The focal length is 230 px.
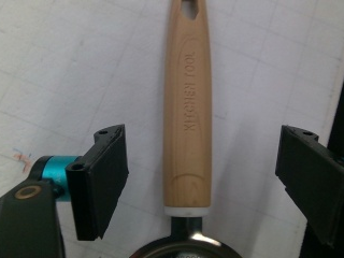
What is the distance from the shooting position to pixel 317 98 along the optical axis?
5.10 inches

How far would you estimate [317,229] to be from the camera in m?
0.071

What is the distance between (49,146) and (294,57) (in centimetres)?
14.4

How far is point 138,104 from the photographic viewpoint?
124 millimetres

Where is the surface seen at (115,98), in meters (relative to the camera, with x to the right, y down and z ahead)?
(-0.030, -0.016, 0.124)

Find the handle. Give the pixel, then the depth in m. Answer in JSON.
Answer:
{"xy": [188, 108], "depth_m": 0.104}

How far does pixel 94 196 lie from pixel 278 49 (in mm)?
125

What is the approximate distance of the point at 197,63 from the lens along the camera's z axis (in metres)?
0.110

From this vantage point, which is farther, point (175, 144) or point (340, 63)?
point (340, 63)

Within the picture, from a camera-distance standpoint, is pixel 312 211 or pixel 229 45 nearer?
pixel 312 211

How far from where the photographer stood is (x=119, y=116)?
12.3cm

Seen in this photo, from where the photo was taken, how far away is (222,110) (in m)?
0.126

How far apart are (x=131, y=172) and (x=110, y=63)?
6.0 cm

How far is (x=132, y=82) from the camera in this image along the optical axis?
0.414 feet

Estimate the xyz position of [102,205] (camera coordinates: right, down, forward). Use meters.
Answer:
(-0.021, 0.023, 0.070)

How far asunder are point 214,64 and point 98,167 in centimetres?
9.0

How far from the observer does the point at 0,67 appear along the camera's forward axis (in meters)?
0.125

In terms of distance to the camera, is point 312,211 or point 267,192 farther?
point 267,192
